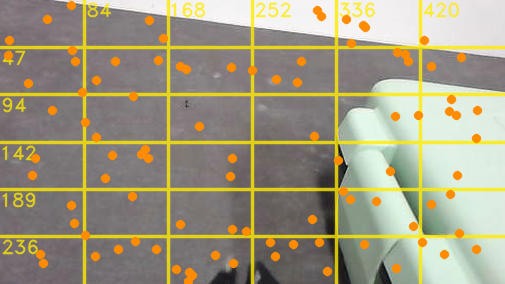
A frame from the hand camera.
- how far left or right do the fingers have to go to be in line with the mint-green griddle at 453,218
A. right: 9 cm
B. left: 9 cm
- A
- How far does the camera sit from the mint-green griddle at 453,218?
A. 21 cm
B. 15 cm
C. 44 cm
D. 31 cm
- A
